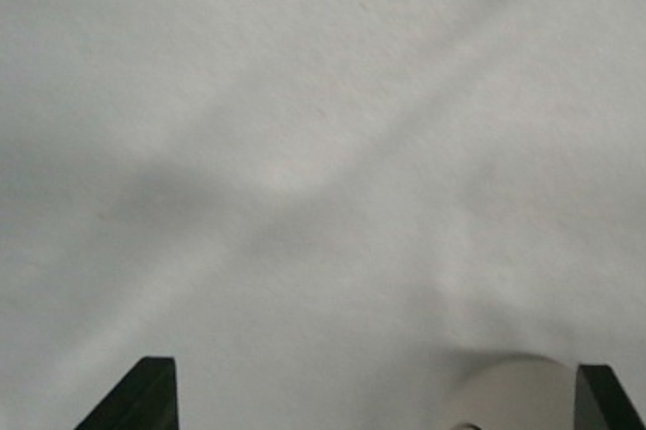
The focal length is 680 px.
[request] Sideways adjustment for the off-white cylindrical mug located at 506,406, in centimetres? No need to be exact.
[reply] 4 cm right
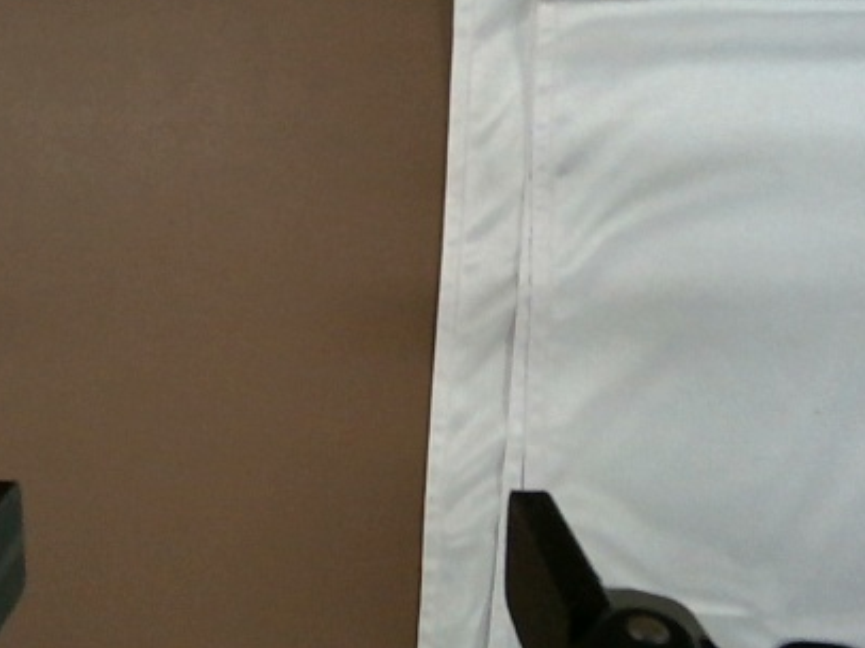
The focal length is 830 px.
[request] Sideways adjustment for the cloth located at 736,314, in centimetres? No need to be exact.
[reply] 24 cm right
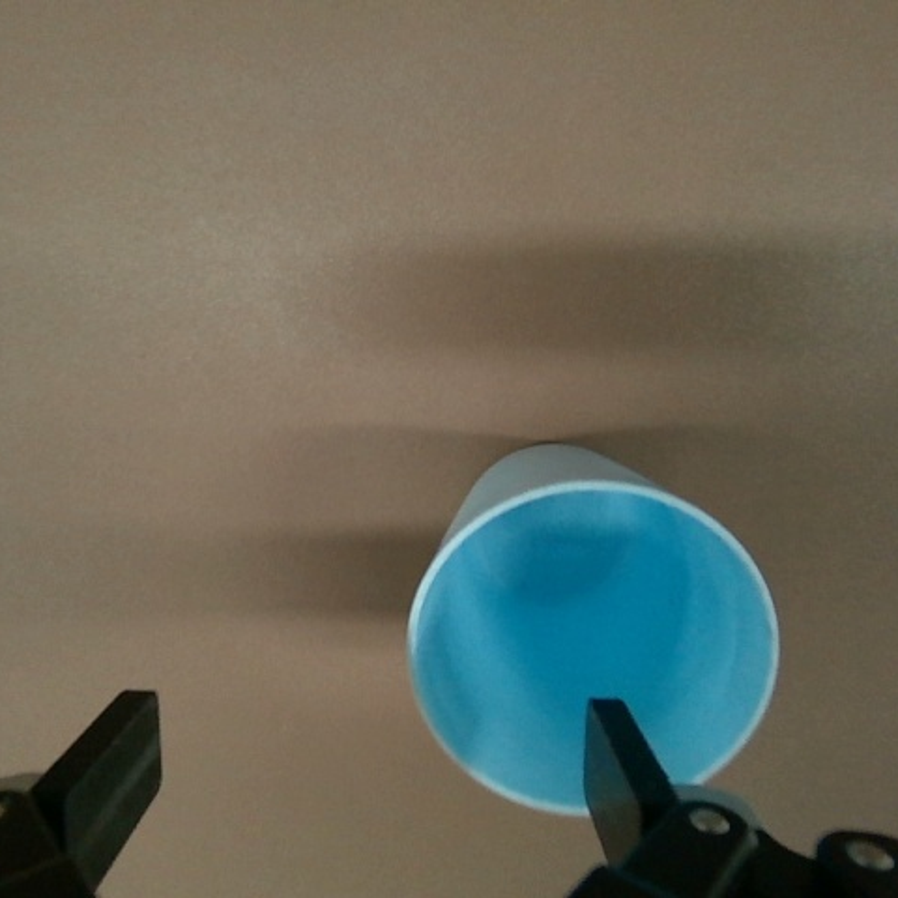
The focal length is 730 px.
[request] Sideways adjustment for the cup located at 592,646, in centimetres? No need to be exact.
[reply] 6 cm right
